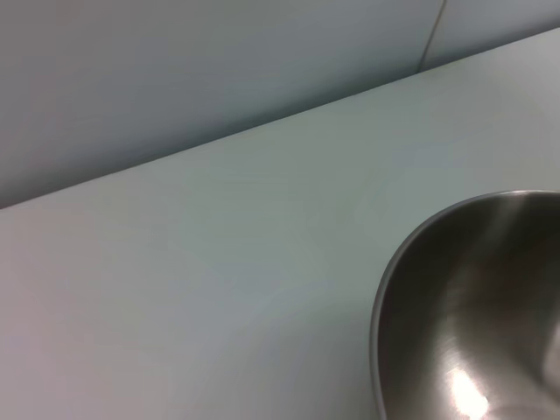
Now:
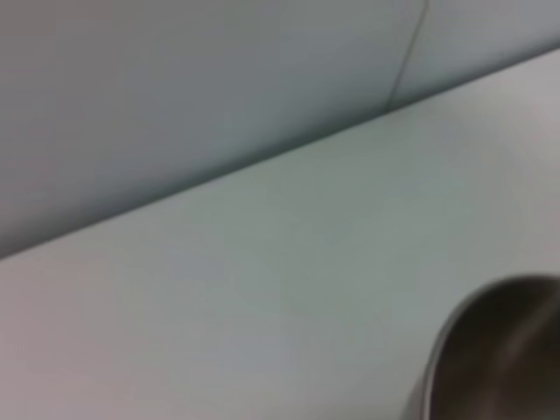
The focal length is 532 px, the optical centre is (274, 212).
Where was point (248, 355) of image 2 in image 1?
[288, 291]
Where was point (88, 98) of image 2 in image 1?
[129, 25]
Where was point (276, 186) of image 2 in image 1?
[315, 131]
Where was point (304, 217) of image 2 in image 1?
[344, 161]
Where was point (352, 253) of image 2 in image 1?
[393, 197]
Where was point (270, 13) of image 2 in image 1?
out of view
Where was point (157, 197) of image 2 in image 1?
[193, 140]
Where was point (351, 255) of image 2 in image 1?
[392, 199]
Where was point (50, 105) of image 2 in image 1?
[90, 30]
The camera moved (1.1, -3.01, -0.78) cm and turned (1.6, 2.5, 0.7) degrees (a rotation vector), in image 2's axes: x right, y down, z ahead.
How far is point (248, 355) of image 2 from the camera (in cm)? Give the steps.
In image 1: (288, 291)
Lens distortion: small
Corrected for the turn = (288, 291) rotated by (-1.6, -2.5, -0.7) degrees = (266, 306)
Disparity in y = 306 − 355 = -49 px
Pixels from centre = 306 − 212 = 94 px
Depth = (focal length × move down − pixels from centre × move ahead) ÷ disparity = (532 × (-3.01) − 94 × (-0.78)) ÷ (-49) = (-1601.32 − (-73.32)) ÷ (-49) = -1528 ÷ (-49) = 31.2 cm
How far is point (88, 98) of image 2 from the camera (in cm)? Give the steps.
In image 1: (129, 25)
Lens distortion: small
Corrected for the turn = (129, 25) rotated by (-1.6, -2.5, -0.7) degrees = (103, 41)
Disparity in y = 41 − 98 = -57 px
Pixels from centre = 41 − 212 = -171 px
Depth = (focal length × move down − pixels from centre × move ahead) ÷ disparity = (532 × (-3.01) − (-171) × (-0.78)) ÷ (-57) = (-1601.32 − 133.38) ÷ (-57) = -1734.7 ÷ (-57) = 30.4 cm
